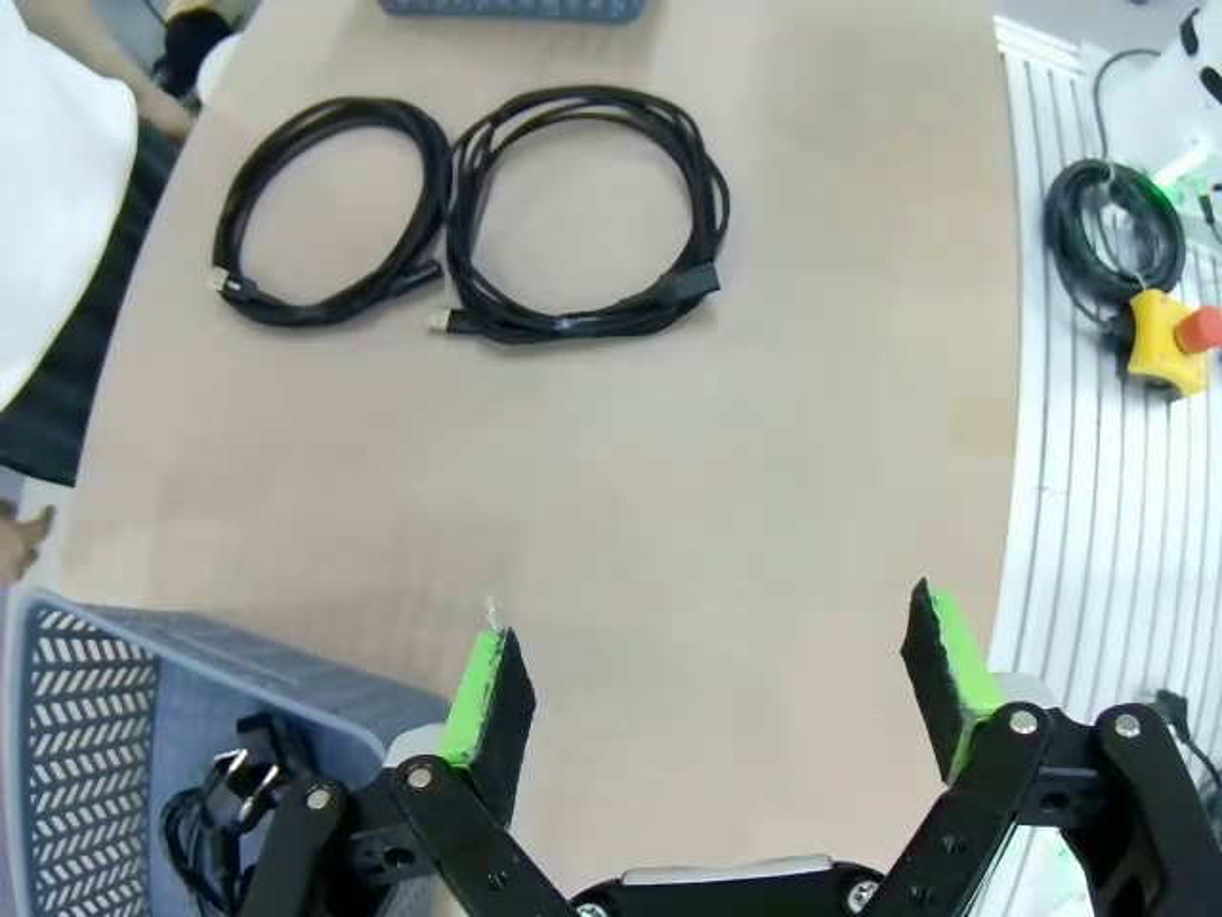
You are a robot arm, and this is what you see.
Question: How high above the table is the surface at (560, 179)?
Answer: It's 0.0 inches up.

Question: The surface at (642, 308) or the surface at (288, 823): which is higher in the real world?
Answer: The surface at (288, 823) is higher.

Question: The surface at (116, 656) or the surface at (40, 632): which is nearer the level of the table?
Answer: It's the surface at (116, 656).

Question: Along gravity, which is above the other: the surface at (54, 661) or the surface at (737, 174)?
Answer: It's the surface at (54, 661).

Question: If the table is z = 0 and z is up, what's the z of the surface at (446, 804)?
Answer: It's 10.7 inches up.

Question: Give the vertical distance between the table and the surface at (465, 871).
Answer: It's 11.1 inches up.

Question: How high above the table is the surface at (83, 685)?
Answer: It's 2.9 inches up.

